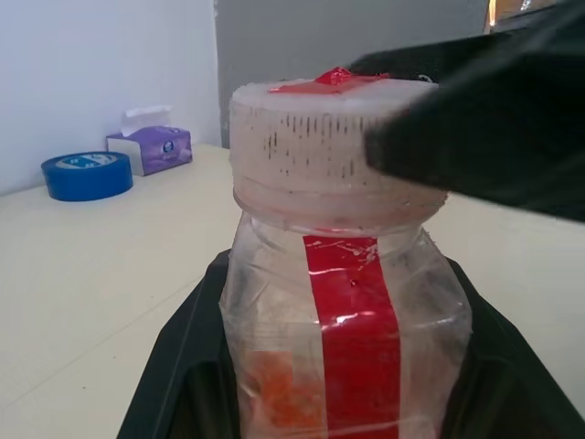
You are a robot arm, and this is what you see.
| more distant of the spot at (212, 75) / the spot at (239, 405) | the spot at (212, 75) |
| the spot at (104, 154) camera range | 23 inches |
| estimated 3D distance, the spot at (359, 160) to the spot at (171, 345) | 2 inches |
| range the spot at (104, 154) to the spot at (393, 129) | 25 inches |
